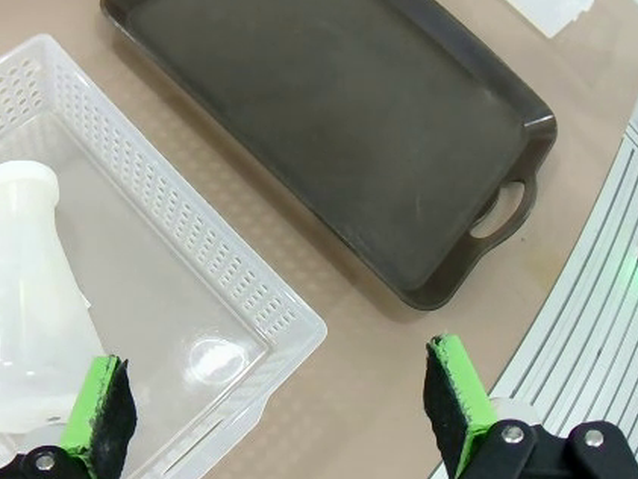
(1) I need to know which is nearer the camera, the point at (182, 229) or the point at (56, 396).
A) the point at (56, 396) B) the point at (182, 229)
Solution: A) the point at (56, 396)
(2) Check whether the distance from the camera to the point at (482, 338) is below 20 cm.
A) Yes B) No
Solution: B) No
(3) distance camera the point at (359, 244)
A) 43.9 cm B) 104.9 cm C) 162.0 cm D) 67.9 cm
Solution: A) 43.9 cm
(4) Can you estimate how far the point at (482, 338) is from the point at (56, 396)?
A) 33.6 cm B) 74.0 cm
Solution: A) 33.6 cm
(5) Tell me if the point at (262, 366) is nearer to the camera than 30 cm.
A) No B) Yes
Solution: A) No
